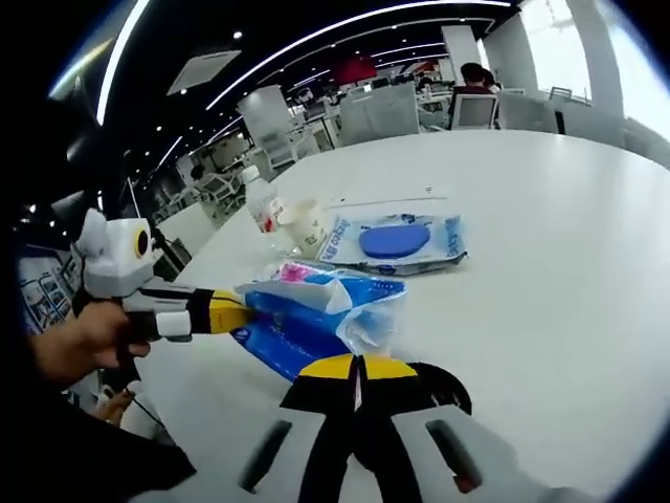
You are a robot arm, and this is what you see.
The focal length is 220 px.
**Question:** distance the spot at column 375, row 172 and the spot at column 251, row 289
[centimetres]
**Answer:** Just about 53.5 cm.

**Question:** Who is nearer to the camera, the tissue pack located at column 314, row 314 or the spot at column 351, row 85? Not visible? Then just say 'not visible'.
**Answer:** I'd say the tissue pack located at column 314, row 314.

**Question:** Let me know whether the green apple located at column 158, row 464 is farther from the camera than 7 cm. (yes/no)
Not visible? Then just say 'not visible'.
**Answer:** not visible

